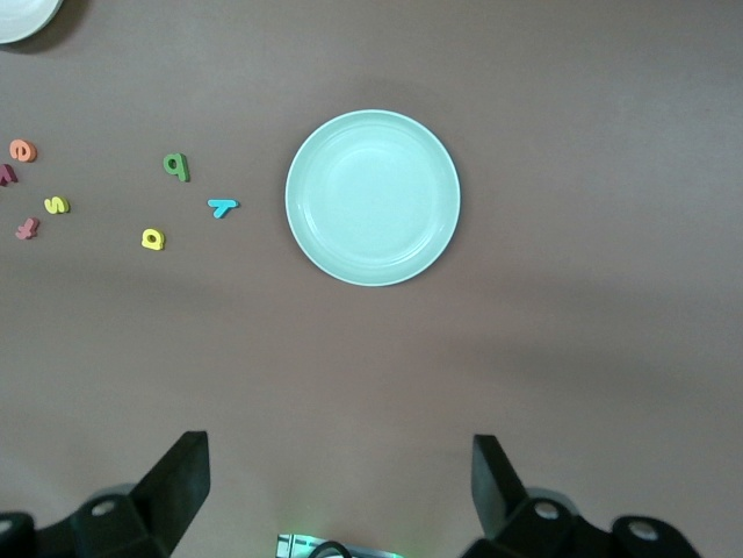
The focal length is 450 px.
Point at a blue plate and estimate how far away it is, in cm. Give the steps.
Position in the image: (373, 183)
Edge pixels: (372, 111), (372, 285)
Apparent span = 285 - 111 = 174 px
Physical span ≈ 19.9 cm
Distance from the camera = focal length · physical span / apparent span = 450 · 19.9 / 174 = 51.5 cm
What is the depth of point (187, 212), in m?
0.557
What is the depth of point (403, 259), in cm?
54.2
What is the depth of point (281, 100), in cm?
51.4
